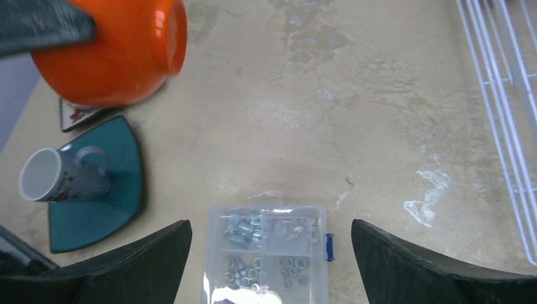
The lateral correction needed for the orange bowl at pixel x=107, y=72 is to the left.
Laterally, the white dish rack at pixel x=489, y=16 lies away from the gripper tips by 252 millimetres right.
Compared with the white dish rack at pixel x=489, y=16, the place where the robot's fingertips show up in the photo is lower.
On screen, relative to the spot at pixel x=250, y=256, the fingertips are higher.
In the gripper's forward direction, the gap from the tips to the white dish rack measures 249 millimetres.
